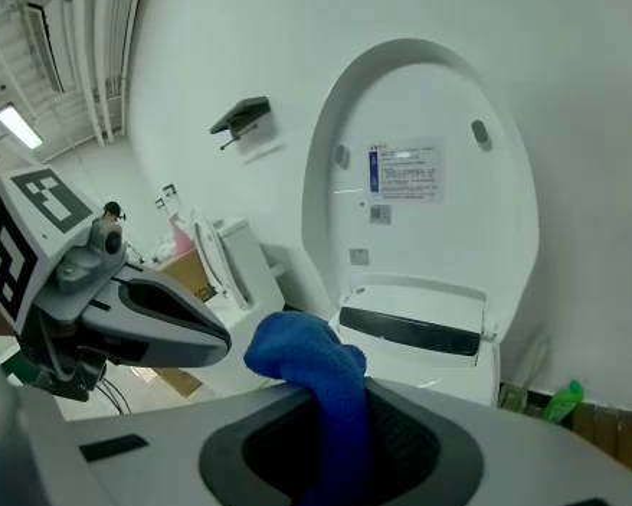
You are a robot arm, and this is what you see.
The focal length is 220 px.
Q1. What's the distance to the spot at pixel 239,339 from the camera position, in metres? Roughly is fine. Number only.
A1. 0.86

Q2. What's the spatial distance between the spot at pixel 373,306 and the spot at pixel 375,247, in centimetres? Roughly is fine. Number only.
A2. 13

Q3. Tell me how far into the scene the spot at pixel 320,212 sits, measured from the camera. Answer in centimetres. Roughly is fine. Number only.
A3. 49

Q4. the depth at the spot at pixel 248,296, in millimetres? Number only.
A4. 894

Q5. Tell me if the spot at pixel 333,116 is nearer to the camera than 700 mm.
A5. Yes.

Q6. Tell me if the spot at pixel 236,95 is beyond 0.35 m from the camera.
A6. Yes.

